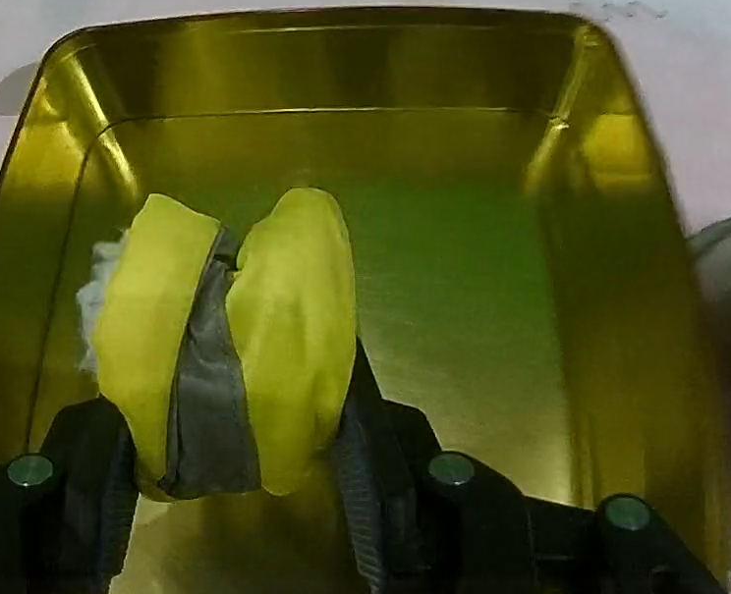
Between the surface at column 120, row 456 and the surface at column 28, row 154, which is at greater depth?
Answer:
Probably the surface at column 28, row 154.
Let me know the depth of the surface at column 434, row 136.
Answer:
Depth: 19.7 cm.
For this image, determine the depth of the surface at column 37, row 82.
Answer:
Approximately 14.7 cm.
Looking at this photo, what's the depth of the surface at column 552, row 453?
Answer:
The camera is 16.0 cm from the surface at column 552, row 453.
